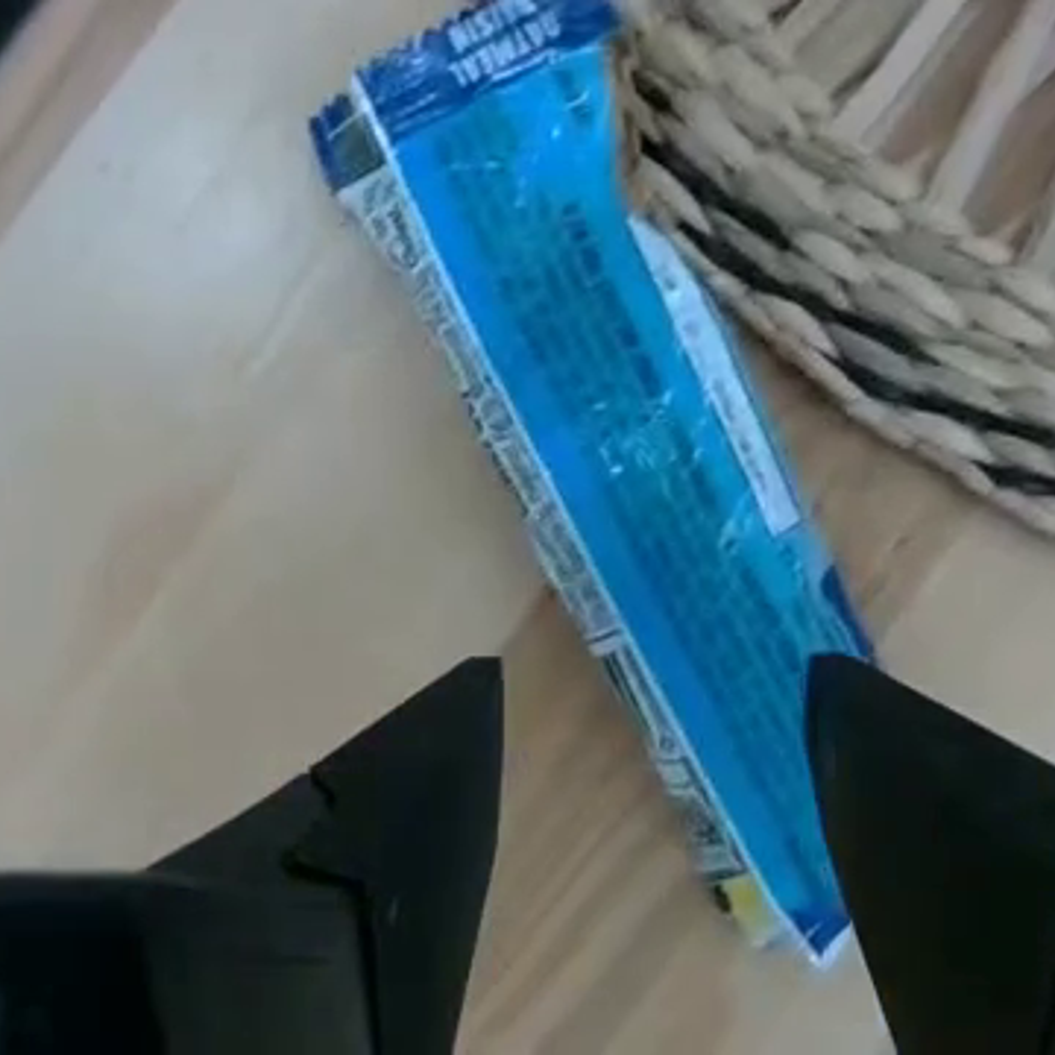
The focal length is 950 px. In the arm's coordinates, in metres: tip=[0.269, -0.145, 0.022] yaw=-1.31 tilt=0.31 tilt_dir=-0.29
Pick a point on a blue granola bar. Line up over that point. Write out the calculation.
Blue granola bar: at (613, 455)
Where the gripper would land: (628, 666)
Gap right in the image: about -0.002 m
Gap up in the image: about 0.028 m
Image right, in the arm's axes = (cos(yaw), sin(yaw)) = (cos(-1.31), sin(-1.31)) = (0.258, -0.966)
Image up, in the arm's axes = (-sin(yaw), cos(yaw)) = (0.966, 0.258)
Move = gap right * image right + gap up * image up = -0.002 * (0.258, -0.966) + 0.028 * (0.966, 0.258) = (0.027, 0.009) m
New position = tip + move = (0.269, -0.145) + (0.027, 0.009) = (0.296, -0.136) m
Length of the move = sqrt(0.027^2 + 0.009^2) = 0.028 m
Lined up to begin with (within 0.02 m)? 0.028 >= 0.02, so no
